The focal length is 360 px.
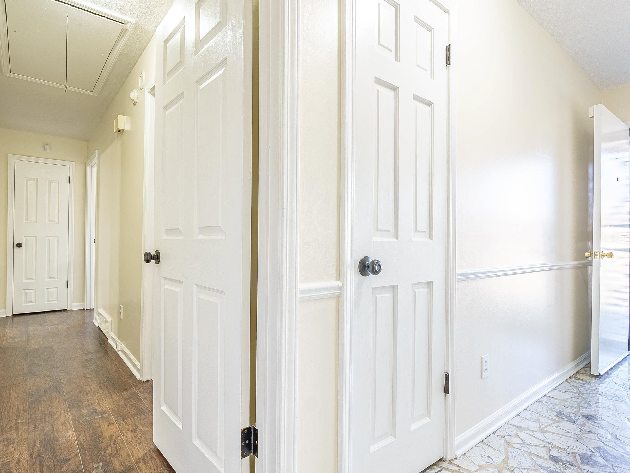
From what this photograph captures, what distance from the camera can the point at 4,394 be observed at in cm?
212

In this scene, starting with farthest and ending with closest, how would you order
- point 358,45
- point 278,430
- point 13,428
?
point 13,428
point 358,45
point 278,430

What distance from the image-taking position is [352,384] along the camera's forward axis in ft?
4.00

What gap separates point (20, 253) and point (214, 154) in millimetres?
4626

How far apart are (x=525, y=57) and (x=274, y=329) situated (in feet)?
7.68

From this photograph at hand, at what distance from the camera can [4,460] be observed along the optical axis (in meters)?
1.50

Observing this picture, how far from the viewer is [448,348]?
5.33 feet

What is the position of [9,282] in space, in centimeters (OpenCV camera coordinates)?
(-380, 57, 421)

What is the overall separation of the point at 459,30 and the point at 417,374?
158 centimetres

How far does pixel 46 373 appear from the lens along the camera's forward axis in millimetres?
2470

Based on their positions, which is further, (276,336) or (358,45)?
(358,45)

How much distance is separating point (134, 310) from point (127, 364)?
17.4 inches

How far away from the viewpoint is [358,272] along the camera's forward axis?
125cm

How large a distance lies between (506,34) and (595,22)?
2.87 ft

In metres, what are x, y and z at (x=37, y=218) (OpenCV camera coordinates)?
(-3.63, -0.24, 4.44)

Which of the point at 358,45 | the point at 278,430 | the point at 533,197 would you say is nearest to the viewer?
the point at 278,430

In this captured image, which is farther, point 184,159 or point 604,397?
point 604,397

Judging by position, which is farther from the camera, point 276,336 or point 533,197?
point 533,197

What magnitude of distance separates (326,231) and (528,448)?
1535 millimetres

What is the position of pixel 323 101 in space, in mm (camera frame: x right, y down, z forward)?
(25, -433, 1155)

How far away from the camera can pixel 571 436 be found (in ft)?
6.19

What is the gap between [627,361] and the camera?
3.16 metres

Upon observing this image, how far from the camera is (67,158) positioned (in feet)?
15.3
